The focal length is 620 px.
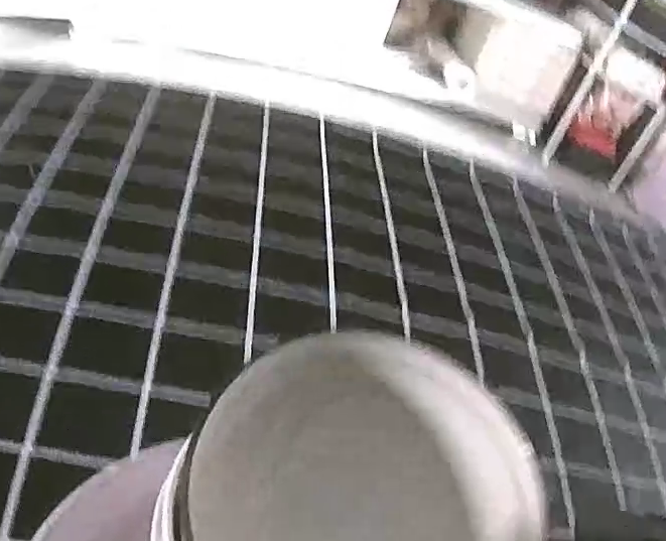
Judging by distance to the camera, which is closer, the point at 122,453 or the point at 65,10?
the point at 122,453

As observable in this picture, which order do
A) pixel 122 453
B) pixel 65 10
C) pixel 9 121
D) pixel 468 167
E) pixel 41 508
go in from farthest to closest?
1. pixel 65 10
2. pixel 468 167
3. pixel 9 121
4. pixel 122 453
5. pixel 41 508

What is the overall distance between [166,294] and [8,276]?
0.089m

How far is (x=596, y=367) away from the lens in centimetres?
42.3

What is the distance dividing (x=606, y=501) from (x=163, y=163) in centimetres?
36.4

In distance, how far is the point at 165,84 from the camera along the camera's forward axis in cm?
52.1

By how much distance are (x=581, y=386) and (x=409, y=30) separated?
175.4cm

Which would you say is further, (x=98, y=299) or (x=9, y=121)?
(x=9, y=121)

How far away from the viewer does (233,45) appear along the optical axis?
1685mm

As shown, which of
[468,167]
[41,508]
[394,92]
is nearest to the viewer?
[41,508]

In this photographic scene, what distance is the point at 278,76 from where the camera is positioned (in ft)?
5.562

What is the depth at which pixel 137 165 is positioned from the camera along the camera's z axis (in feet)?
1.351

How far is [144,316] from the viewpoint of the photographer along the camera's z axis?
311 mm

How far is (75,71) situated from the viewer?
0.501 metres

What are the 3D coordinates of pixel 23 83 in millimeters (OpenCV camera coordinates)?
(-249, -174, 464)

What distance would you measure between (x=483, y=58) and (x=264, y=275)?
1714mm

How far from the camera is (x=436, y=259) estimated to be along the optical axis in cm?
44.2

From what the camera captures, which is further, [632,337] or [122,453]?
[632,337]

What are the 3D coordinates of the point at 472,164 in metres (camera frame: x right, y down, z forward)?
(0.136, -0.107, 0.590)

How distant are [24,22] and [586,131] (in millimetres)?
1764

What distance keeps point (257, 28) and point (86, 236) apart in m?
1.481

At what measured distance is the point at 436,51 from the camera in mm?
1905

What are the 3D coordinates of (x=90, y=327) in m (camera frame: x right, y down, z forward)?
(-0.122, 0.026, 0.294)
